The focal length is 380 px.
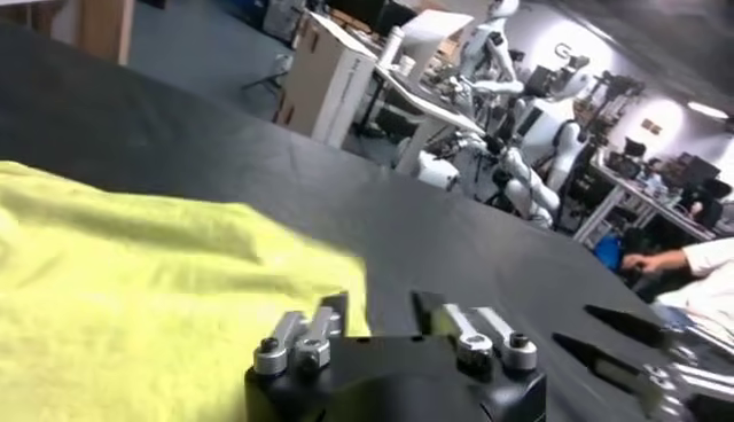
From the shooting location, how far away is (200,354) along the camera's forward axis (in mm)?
201

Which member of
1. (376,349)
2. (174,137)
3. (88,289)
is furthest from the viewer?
(174,137)

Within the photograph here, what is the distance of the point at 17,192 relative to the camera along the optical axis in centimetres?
21.6

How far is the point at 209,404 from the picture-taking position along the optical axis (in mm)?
183

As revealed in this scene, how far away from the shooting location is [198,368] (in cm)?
19.5

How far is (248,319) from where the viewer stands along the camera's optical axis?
228 millimetres

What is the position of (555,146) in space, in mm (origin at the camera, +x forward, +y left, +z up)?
(1943, -977, 341)

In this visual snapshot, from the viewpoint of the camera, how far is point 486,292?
0.457m

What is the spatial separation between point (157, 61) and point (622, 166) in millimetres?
4460

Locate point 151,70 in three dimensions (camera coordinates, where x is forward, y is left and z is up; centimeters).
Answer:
(268.4, 155.0, 101.6)

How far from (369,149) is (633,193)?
2.325 m

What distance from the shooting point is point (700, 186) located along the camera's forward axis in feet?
11.555

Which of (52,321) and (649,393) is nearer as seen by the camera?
(52,321)

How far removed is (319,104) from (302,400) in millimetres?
1190

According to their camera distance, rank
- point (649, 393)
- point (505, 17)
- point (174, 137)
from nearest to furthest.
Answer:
point (649, 393), point (174, 137), point (505, 17)

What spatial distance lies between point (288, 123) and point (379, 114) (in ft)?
9.144

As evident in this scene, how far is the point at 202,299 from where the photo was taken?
0.227 m

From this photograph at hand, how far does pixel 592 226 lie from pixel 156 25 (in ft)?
15.223

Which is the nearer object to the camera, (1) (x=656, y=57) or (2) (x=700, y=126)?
(2) (x=700, y=126)

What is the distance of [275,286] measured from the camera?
0.257m

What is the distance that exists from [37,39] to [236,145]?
0.914 feet

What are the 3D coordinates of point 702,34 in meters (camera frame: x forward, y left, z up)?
(5.410, -4.854, 2.558)
